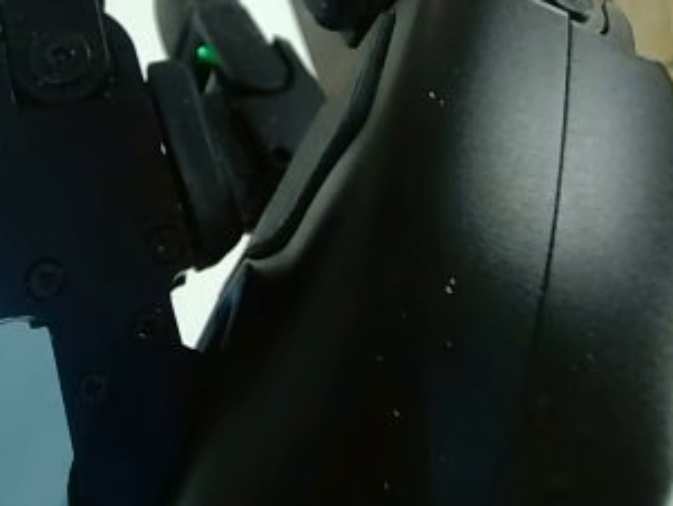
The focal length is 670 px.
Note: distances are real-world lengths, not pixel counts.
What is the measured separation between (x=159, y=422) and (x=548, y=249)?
0.141ft

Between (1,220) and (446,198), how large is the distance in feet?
0.156

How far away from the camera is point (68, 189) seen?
0.073 m

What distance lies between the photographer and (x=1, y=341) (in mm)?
261

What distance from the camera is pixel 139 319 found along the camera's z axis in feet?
0.238

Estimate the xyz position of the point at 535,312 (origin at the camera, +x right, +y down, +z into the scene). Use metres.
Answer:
(0.018, 0.005, 0.069)

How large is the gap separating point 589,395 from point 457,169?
0.91 inches

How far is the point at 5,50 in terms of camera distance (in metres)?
0.073

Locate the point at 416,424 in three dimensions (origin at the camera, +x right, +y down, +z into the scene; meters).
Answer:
(0.007, 0.014, 0.064)

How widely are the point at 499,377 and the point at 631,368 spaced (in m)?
0.013

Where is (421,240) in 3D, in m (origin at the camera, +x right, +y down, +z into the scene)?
(0.008, -0.001, 0.067)

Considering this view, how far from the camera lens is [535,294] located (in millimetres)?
70

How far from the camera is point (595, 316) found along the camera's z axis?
7.1cm

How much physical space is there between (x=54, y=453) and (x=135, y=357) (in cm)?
24.4

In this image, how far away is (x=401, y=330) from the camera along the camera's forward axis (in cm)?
6.6

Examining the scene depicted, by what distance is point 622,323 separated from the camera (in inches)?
2.83

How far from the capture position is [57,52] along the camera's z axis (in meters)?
0.073
